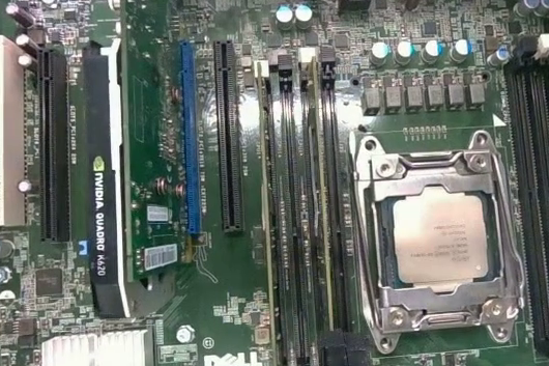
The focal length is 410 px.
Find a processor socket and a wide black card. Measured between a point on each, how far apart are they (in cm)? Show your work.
Processor socket: at (435, 234), depth ≈ 19.1 cm
Wide black card: at (104, 196), depth ≈ 12.5 cm
Offset across the image ≈ 12.1 cm
Depth offset = 19.1 − 12.5 = 6.6 cm
Distance = √(offset across the image² + depth offset²) = √(12.1² + 6.6²) = 13.8 cm
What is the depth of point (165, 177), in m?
0.16
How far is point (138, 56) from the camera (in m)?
0.14
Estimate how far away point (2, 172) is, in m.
0.18
